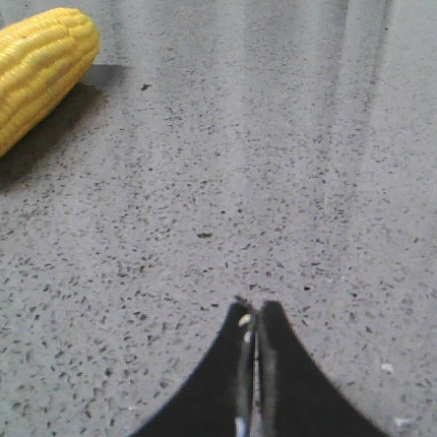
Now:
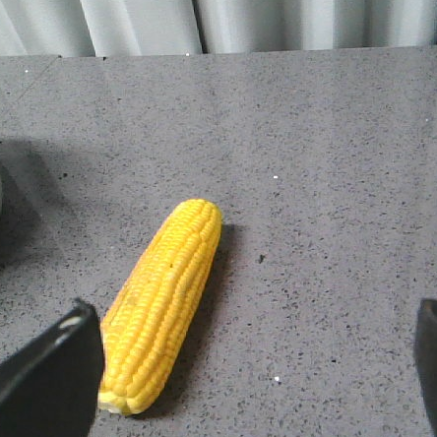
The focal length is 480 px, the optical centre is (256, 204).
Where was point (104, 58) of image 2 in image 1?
out of view
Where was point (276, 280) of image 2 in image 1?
[159, 102]
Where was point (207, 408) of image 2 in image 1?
[53, 187]
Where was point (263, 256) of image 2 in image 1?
[147, 85]
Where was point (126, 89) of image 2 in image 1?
out of view
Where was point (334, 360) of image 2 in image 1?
[218, 155]
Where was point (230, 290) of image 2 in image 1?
[103, 106]
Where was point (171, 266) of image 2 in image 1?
[24, 37]
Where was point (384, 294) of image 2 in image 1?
[279, 114]
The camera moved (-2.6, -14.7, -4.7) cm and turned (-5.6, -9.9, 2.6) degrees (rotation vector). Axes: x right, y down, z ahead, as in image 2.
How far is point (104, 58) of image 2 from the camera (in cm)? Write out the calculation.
Match in image 1: out of view, so can't triangulate
Depth ≈ 65.3 cm
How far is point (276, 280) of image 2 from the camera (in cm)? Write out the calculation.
Match in image 1: (159, 102)
Lens distortion: small
Without the rotation = (159, 102) rotated by (5.6, 9.9, -2.6) degrees = (236, 57)
Parallax in y = 57 − 280 = -223 px
Pixels from centre = 57 − 204 = -147 px
Depth = (focal length × move down − pixels from centre × move ahead) ÷ parallax = (480 × (-14.7) − (-147) × (-4.7)) ÷ (-223) = (-7056 − 690.9) ÷ (-223) = -7746.9 ÷ (-223) = 34.7 cm
